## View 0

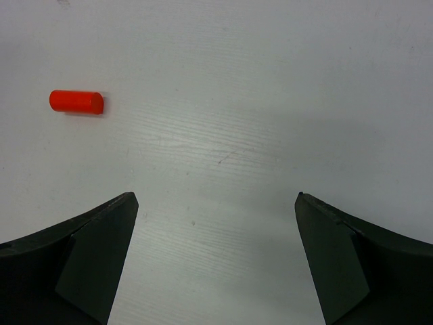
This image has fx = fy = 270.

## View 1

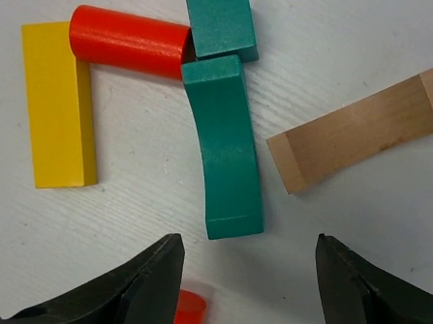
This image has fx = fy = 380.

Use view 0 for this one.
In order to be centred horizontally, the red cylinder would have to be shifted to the right.
